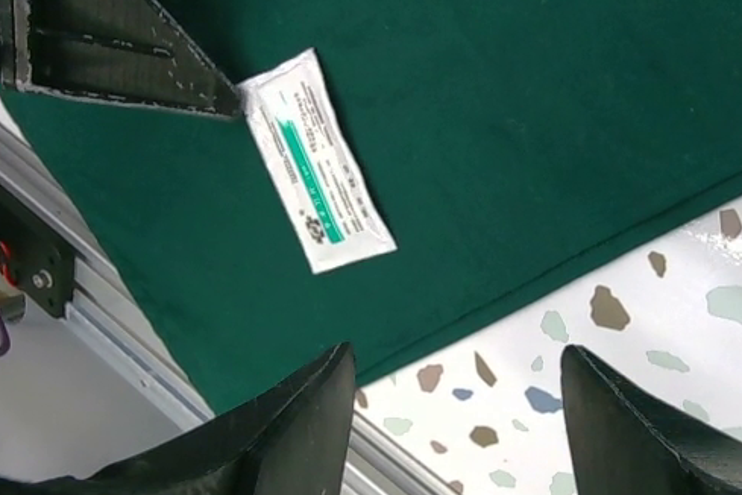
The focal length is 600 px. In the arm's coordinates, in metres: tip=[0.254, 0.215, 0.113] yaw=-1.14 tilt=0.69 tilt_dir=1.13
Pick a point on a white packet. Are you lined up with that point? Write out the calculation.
White packet: at (290, 114)
Where the gripper would land if lowered vertically: (581, 251)
Error right in the picture ~ -0.139 m
Error up in the picture ~ 0.046 m
Picture right, in the arm's axes = (cos(yaw), sin(yaw)) = (cos(-1.14), sin(-1.14)) = (0.418, -0.909)
Picture up, in the arm's axes = (-sin(yaw), cos(yaw)) = (0.909, 0.418)
Move = error right * picture right + error up * picture up = -0.139 * (0.418, -0.909) + 0.046 * (0.909, 0.418) = (-0.016, 0.146) m
Goal = tip + move = (0.254, 0.215) + (-0.016, 0.146) = (0.238, 0.361) m
Length of the move = sqrt((-0.016)**2 + 0.146**2) = 0.147 m
Lined up (within 0.02 m)? 0.147 >= 0.02, so no
